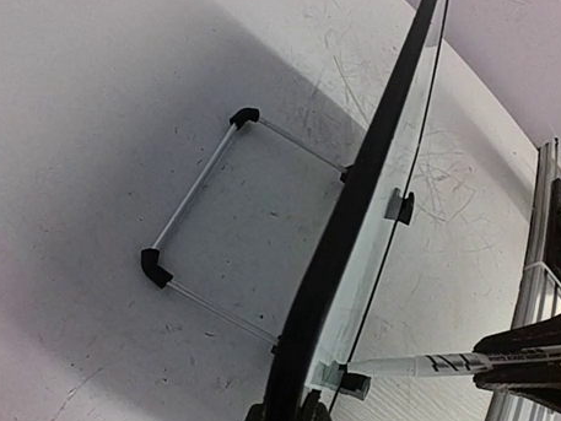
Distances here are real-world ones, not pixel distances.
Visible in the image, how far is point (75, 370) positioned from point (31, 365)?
2.6 cm

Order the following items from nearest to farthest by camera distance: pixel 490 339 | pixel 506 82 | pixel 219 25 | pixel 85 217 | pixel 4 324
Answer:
pixel 490 339 < pixel 4 324 < pixel 85 217 < pixel 219 25 < pixel 506 82

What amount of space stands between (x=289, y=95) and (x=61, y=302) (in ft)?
0.848

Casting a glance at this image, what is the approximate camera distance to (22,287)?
0.208 m

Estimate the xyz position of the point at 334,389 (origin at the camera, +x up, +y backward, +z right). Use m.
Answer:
(-0.120, -0.260, 0.036)

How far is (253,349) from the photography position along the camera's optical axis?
261 millimetres

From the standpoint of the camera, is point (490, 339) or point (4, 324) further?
point (4, 324)

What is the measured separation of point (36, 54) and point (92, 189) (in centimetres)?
12.4

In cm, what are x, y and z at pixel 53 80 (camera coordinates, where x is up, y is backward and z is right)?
(9.5, -26.6, -16.7)

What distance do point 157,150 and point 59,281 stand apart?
0.115 m

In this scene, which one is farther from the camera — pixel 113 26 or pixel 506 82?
pixel 506 82

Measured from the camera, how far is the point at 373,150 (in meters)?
0.087

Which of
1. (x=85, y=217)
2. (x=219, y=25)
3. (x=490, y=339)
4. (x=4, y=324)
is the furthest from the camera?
(x=219, y=25)

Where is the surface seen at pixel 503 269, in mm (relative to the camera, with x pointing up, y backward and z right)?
(-68, -427, 254)

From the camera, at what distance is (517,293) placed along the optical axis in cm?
42.5

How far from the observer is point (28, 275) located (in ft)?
0.696

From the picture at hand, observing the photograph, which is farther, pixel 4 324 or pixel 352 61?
pixel 352 61

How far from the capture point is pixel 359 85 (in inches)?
16.88

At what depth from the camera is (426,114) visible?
0.470m

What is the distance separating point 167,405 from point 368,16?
50.3 centimetres

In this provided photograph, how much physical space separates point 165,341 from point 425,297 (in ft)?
0.745

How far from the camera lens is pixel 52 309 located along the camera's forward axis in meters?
0.211

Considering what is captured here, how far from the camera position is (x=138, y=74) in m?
0.303
